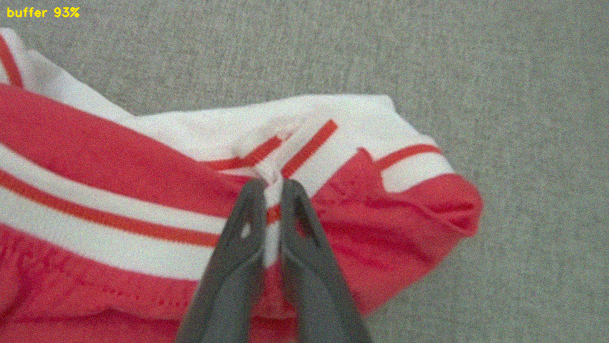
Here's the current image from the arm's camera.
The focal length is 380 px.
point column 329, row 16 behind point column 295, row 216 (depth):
41 millimeters
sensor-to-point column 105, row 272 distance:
83 millimeters
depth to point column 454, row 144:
125 millimeters
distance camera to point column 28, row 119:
78 millimeters
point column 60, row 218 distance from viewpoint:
79 millimeters
